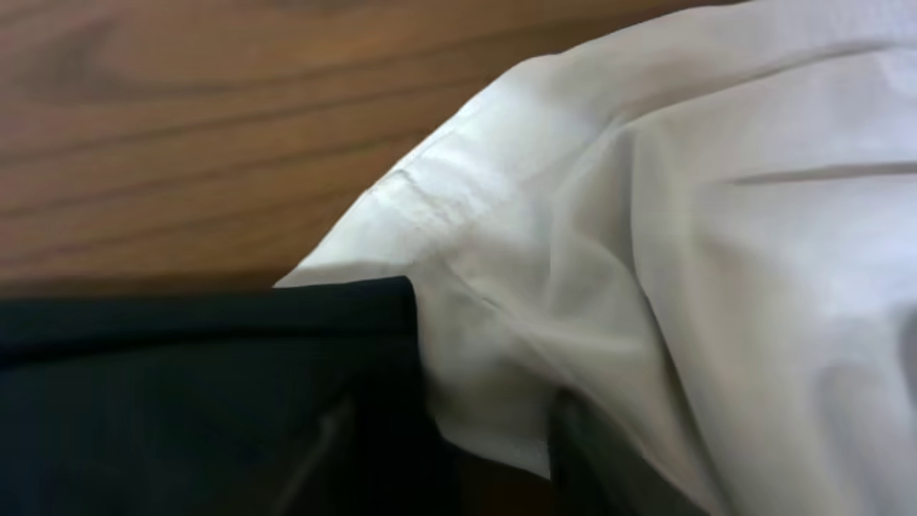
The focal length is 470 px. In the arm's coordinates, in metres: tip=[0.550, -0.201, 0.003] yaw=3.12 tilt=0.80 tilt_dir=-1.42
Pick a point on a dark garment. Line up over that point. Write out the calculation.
Dark garment: at (221, 406)
Where the gripper would land: (459, 427)
Offset right in the picture ≈ -0.060 m
Offset up in the picture ≈ 0.004 m
Picture right, in the arm's axes = (cos(yaw), sin(yaw)) = (cos(3.12), sin(3.12)) = (-1.000, 0.022)
Picture up, in the arm's axes = (-sin(yaw), cos(yaw)) = (-0.022, -1.000)
Move = offset right × picture right + offset up × picture up = -0.060 × (-1.000, 0.022) + 0.004 × (-0.022, -1.000) = (0.060, -0.005) m
Goal = tip + move = (0.550, -0.201) + (0.060, -0.005) = (0.610, -0.206) m
Distance to move = √(0.060² + (-0.005)²) = 0.060 m
Lined up before the move (within 0.02 m)? 0.060 ≥ 0.02, so no
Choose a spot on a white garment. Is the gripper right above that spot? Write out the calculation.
White garment: at (677, 166)
Where the gripper would land: (459, 427)
Offset right in the picture ≈ 0.051 m
Offset up in the picture ≈ 0.056 m
Picture right, in the arm's axes = (cos(yaw), sin(yaw)) = (cos(3.12), sin(3.12)) = (-1.000, 0.022)
Picture up, in the arm's axes = (-sin(yaw), cos(yaw)) = (-0.022, -1.000)
Move = offset right × picture right + offset up × picture up = 0.051 × (-1.000, 0.022) + 0.056 × (-0.022, -1.000) = (-0.052, -0.055) m
Goal = tip + move = (0.550, -0.201) + (-0.052, -0.055) = (0.498, -0.256) m
Distance to move = √((-0.052)² + (-0.055)²) = 0.076 m
Lined up (within 0.02 m)? 0.076 ≥ 0.02, so no
